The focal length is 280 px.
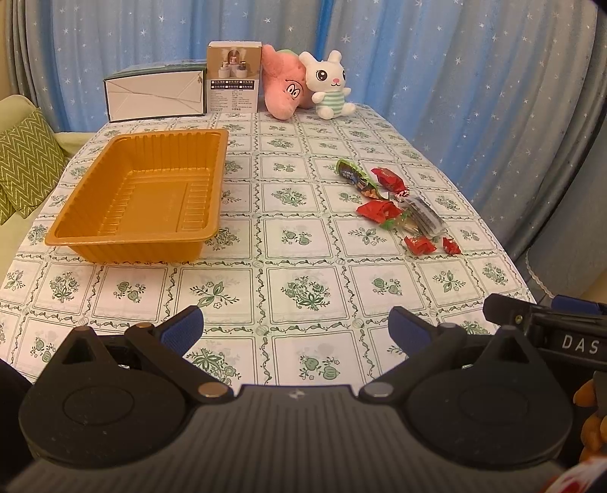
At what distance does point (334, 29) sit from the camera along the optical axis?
0.68m

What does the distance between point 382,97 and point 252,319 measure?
0.92 meters

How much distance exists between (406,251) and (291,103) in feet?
1.53

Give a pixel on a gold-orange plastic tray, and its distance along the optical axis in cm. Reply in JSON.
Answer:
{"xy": [140, 197], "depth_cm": 39.2}

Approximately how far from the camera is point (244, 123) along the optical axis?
24.47 inches

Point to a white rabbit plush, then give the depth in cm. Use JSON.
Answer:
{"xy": [329, 87], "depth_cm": 63.3}

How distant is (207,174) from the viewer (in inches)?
17.86

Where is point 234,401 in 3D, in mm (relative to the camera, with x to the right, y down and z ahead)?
(-14, 37, 55)

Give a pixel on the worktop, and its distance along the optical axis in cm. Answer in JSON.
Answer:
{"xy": [304, 296], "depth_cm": 30.8}

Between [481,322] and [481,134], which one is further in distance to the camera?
[481,134]

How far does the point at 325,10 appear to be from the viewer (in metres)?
0.65

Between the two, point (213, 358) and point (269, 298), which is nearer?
point (213, 358)

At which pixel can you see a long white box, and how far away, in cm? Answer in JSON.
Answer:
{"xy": [155, 94], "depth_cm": 57.2}

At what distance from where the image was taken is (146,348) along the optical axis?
0.07m

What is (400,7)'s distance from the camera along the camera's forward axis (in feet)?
2.11

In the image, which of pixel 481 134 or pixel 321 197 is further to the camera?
pixel 481 134

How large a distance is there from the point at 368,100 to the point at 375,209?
679 millimetres

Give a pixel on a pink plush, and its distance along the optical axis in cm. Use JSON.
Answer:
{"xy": [282, 85], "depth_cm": 64.1}

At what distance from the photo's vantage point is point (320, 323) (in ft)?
0.94

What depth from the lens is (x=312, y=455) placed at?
0.04m

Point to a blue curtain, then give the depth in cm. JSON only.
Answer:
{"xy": [436, 76], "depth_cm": 79.0}

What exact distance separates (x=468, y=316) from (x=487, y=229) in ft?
0.75

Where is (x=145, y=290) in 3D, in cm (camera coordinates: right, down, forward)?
(-16.9, 5.7, 28.2)
